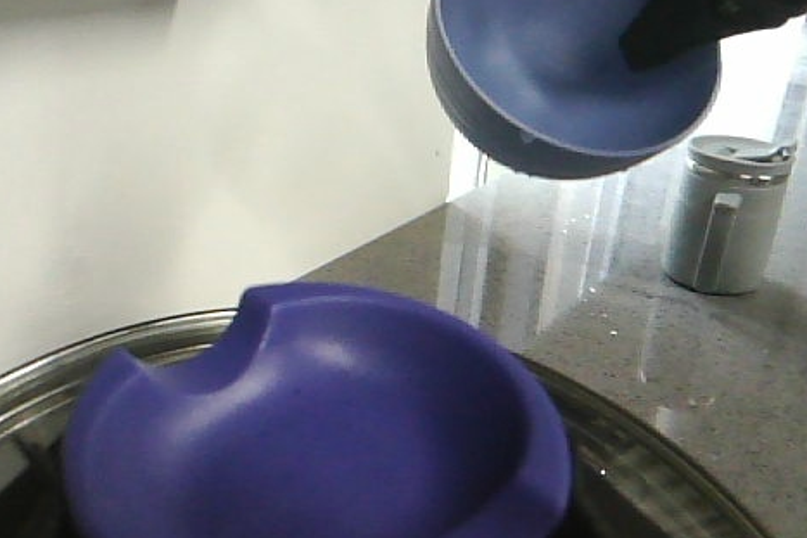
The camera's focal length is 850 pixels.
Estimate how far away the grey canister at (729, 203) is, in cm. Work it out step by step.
Real span ≈ 14.0 cm
Edges: (709, 292), (744, 139)
Span in the image = √((744 − 709)² + (292 − 139)²) = 157 px
Depth = focal length × real span ÷ span in the image = 850 × 14.0 ÷ 157 = 75.8 cm
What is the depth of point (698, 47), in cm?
42.0
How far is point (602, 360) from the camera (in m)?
0.654
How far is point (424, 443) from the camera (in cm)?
9.8
